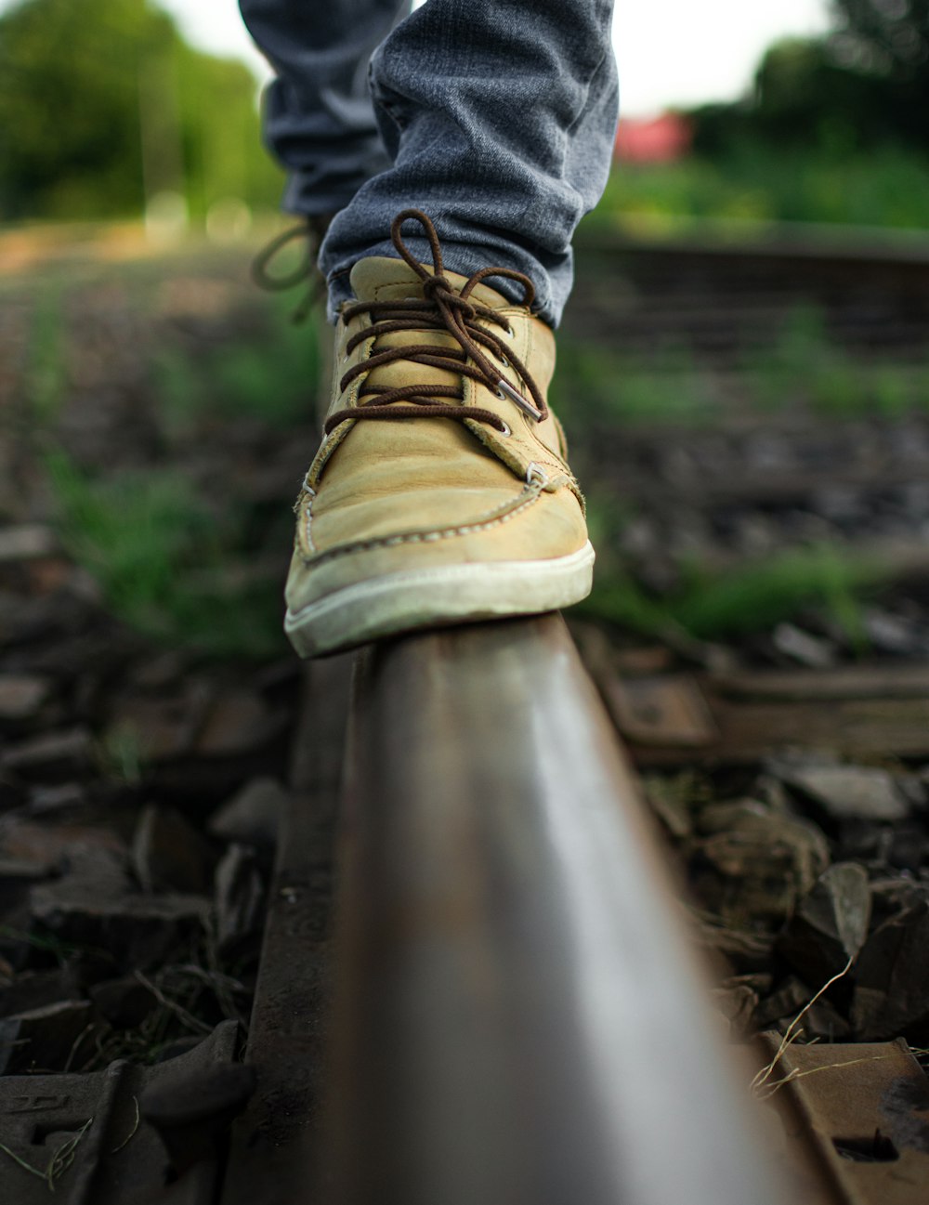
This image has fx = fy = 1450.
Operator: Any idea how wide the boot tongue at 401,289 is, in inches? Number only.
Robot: 2.4
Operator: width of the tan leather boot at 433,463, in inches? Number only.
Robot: 3.6
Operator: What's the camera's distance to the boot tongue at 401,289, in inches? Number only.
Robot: 22.7
